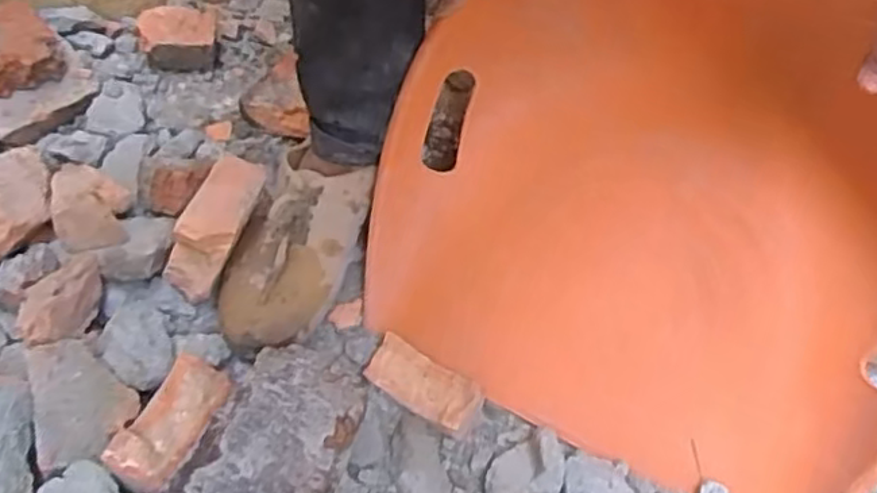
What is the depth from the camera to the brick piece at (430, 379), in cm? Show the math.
Edges: (372, 356), (473, 418)
True span across the line of sight ≈ 9.2 cm
Span in the image = √((473 − 372)² + (418 − 356)²) = 119 px
Focal length ≈ 820 px
Distance = focal length × true span ÷ span in the image = 820 × 9.2 ÷ 119 = 63.4 cm
